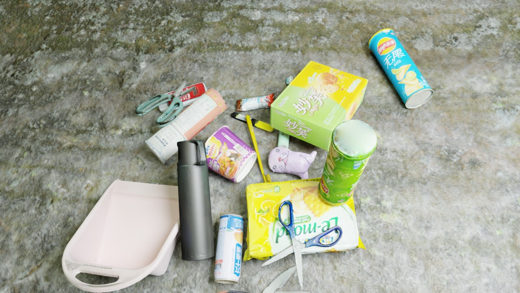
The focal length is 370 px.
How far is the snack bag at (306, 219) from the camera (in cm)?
78.1
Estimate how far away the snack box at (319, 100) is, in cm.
88.2
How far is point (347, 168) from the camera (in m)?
0.636
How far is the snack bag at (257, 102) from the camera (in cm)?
96.3
